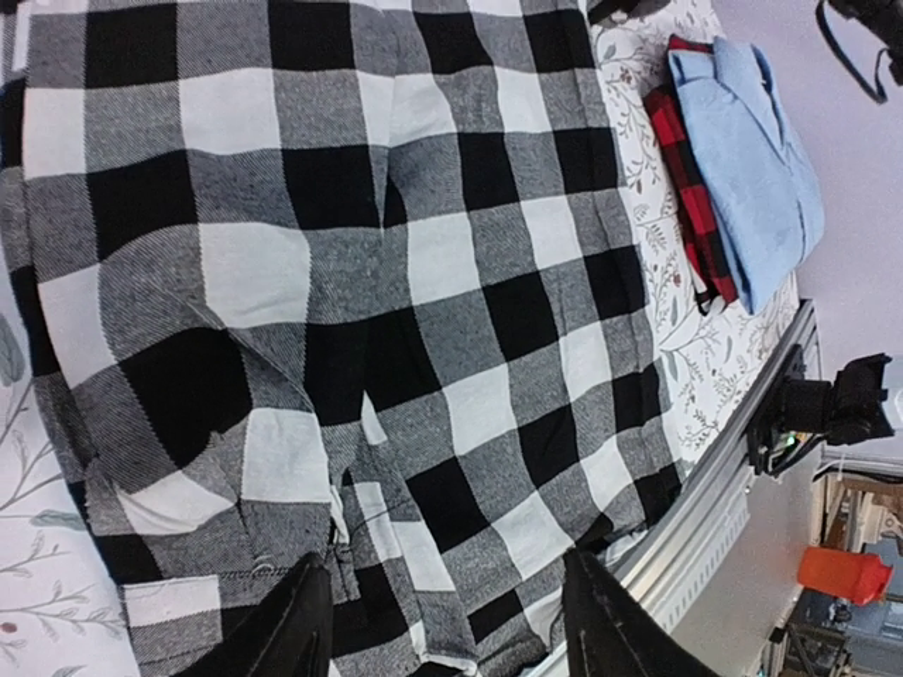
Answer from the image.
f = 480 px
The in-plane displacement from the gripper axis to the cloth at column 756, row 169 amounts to 25.5 centimeters right and 6.8 centimeters up.
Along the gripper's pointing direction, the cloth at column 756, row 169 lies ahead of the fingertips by 29.0 centimeters.
